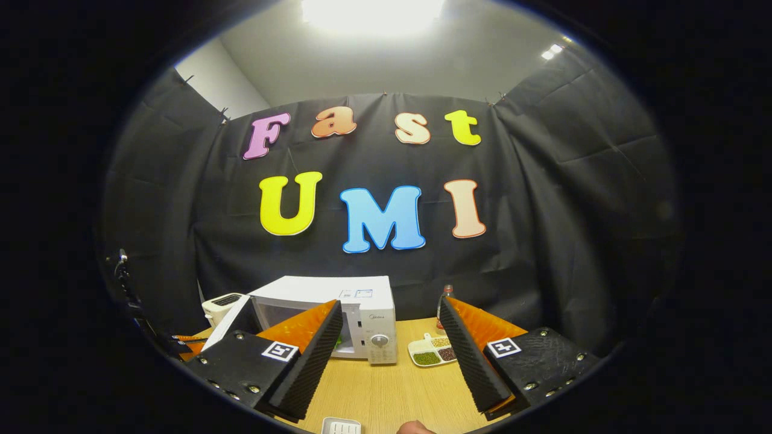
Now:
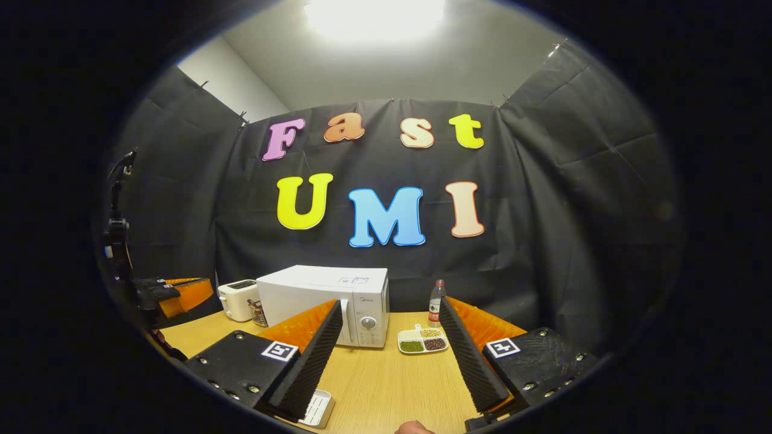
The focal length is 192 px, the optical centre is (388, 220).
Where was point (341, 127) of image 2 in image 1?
[330, 122]
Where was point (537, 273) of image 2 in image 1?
[539, 272]
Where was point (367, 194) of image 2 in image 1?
[361, 195]
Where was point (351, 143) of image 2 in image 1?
[342, 139]
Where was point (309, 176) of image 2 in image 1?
[295, 175]
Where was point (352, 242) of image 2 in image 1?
[346, 248]
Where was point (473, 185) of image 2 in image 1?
[472, 184]
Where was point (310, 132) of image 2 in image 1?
[295, 127]
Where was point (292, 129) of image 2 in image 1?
[276, 124]
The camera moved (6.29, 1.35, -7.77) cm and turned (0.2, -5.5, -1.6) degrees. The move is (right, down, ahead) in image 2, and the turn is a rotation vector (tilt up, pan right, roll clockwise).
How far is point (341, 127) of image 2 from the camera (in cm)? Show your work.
Same point in image 1: (330, 122)
Lens distortion: too large to triangulate
Depth by eye ~ 95.4 cm
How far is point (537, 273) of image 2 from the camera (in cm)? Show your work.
Same point in image 1: (539, 272)
Lens distortion: too large to triangulate
Depth by eye ~ 70.5 cm
